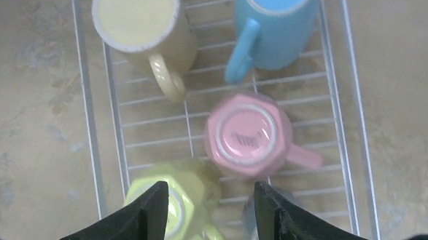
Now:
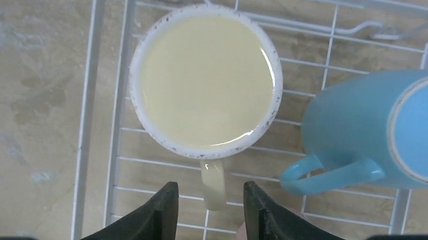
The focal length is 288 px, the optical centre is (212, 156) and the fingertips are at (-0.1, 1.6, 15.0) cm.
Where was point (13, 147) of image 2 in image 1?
[55, 131]
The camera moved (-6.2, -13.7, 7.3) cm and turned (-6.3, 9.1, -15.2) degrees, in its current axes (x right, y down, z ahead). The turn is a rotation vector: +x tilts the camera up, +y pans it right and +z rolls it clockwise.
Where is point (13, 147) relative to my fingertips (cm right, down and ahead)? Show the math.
Match in image 1: (55, 131)
Lens distortion: small
With the camera's turn undone = (55, 131) rotated by (6.3, -9.1, 15.2) degrees = (4, 42)
Disparity in y = 42 - 147 = -105 px
Pixels from centre = 42 - 156 = -114 px
Depth = (focal length · move down - pixels from centre · move ahead) / disparity = (288 · (-13.7) - (-114) · 7.3) / (-105) = (-3945.6 - (-832.2)) / (-105) = -3113.4 / (-105) = 29.7 cm
Right of the camera ≈ -20.9 cm
Down from the camera ≈ -1.0 cm
Offset = (right, down, depth) - fingertips = (-20.9, -1.0, 29.7) - (-0.1, 1.6, 15.0) = (-20.8, -2.6, 14.7) cm
Between the fingers? no
